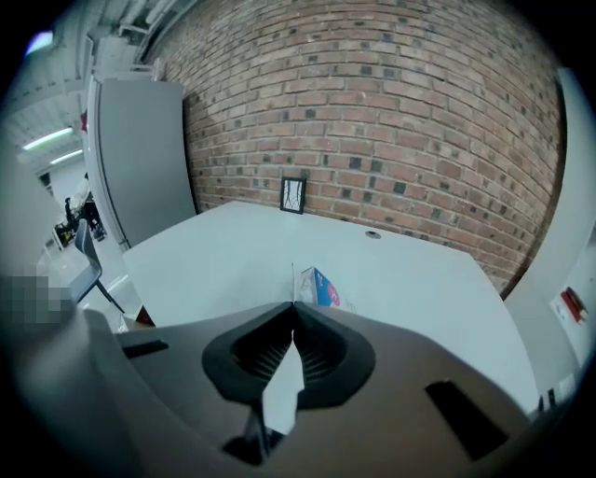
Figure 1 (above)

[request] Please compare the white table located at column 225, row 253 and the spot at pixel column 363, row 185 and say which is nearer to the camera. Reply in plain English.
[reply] Between the white table located at column 225, row 253 and the spot at pixel column 363, row 185, the one that comes first in depth is the white table located at column 225, row 253.
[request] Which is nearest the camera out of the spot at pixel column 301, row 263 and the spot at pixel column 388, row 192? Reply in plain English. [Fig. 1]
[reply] In the comparison between the spot at pixel column 301, row 263 and the spot at pixel column 388, row 192, the closer to the camera is the spot at pixel column 301, row 263.
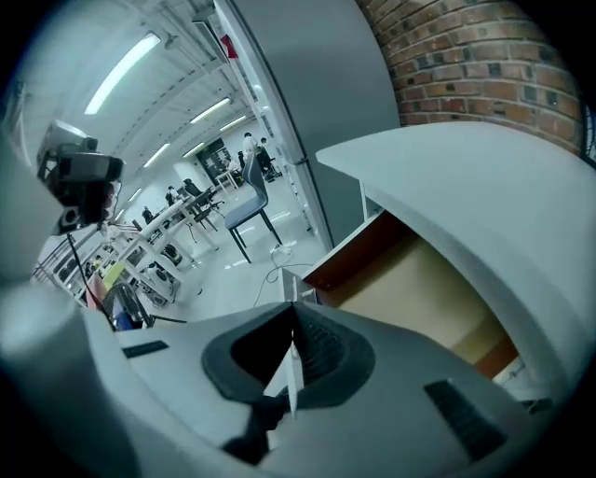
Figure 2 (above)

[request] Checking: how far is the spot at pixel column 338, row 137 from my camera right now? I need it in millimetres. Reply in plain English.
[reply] The distance between the camera and the spot at pixel column 338, row 137 comes out to 491 mm.
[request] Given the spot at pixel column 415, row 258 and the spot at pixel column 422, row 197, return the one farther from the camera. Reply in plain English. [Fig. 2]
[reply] As for the spot at pixel column 415, row 258 and the spot at pixel column 422, row 197, the farther away is the spot at pixel column 415, row 258.
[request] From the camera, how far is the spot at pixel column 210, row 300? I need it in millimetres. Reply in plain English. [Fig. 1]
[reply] The spot at pixel column 210, row 300 has a depth from the camera of 245 mm.
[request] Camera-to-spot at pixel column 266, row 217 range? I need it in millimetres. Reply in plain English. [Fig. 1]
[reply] The spot at pixel column 266, row 217 sits 589 mm from the camera.
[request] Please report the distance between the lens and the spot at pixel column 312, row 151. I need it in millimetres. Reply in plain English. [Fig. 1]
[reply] Along the camera's viewing axis, the spot at pixel column 312, row 151 is 516 mm out.
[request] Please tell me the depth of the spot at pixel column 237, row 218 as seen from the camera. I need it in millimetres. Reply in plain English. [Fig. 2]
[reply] The spot at pixel column 237, row 218 lies at roughly 1093 mm from the camera.
